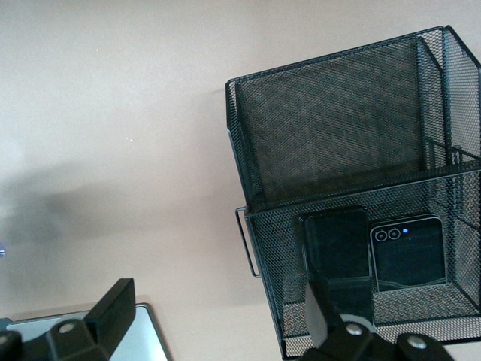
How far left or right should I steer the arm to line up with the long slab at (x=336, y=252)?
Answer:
0.114 m to the right
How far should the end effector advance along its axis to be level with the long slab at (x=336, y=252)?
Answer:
0.148 m
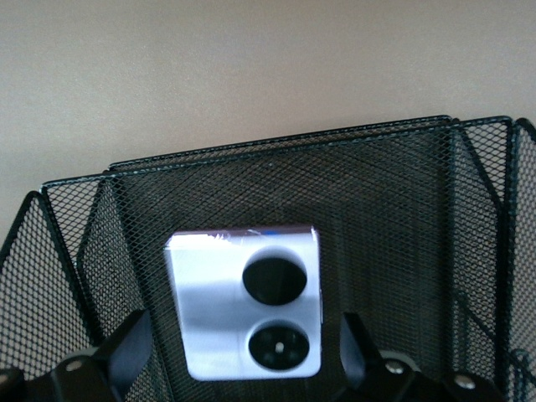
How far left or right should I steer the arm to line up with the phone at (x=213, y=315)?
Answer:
0.018 m to the left
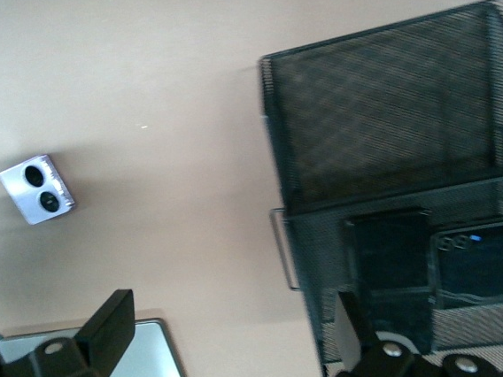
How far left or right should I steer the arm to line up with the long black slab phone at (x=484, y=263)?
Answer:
0.209 m to the right
